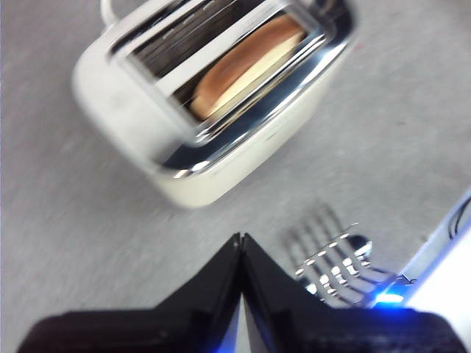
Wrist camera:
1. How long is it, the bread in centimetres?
Physically, the bread is about 10.8 cm in length.
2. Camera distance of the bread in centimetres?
The range from the camera to the bread is 25.4 cm.
